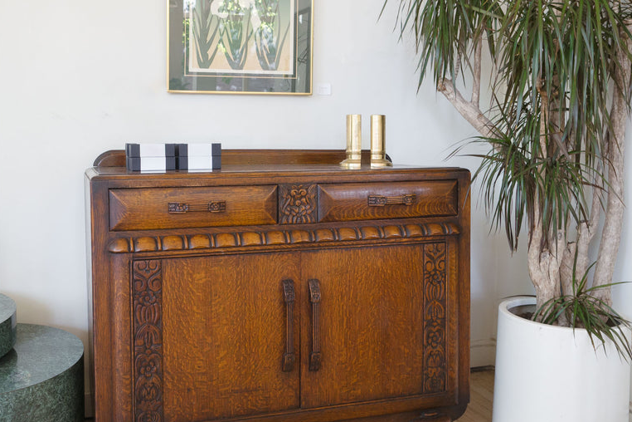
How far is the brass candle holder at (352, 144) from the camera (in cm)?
235.5
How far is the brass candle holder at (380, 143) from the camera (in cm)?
236.9
